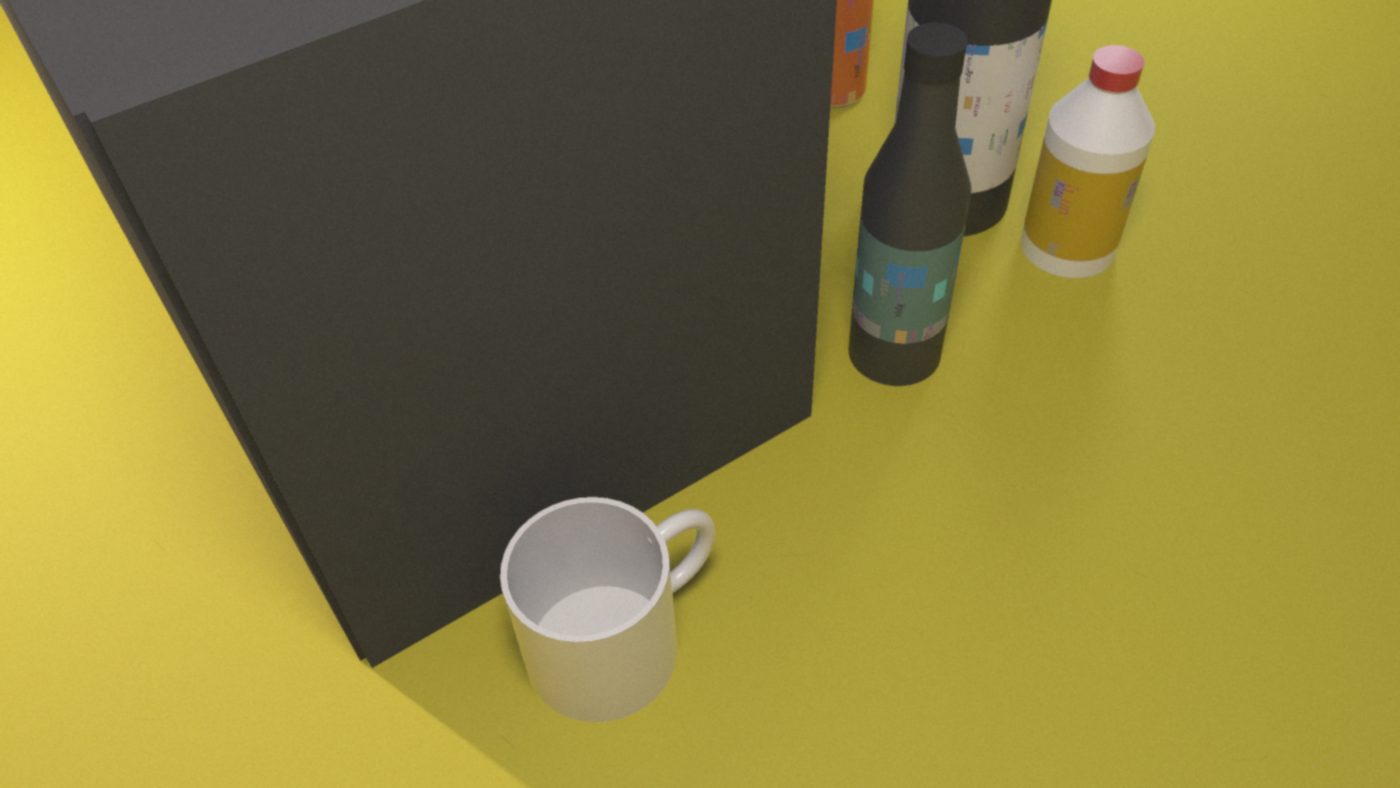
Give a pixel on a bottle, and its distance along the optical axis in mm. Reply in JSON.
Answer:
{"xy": [912, 219], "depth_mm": 643}

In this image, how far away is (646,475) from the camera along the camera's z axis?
66.7cm

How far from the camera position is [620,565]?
0.63 m

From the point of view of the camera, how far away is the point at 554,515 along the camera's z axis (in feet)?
1.95

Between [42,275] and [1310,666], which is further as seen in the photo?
[42,275]

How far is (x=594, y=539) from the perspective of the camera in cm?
61.8

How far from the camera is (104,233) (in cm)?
86.8

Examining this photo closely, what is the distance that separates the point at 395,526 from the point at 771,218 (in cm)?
23.7

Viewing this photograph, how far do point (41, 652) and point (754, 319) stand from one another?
42.8 centimetres

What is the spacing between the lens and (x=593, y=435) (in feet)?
2.01

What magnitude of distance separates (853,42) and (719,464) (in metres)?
0.38

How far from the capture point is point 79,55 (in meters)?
0.39

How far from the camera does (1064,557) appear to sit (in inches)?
26.02

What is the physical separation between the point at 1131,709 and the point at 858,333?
0.879 ft

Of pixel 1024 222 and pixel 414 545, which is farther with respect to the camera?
pixel 1024 222

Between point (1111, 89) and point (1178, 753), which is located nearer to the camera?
point (1178, 753)

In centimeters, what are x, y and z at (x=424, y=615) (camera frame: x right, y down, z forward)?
(-14.7, 11.8, 62.7)

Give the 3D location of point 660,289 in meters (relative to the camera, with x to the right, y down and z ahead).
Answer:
(-0.019, -0.051, 0.571)
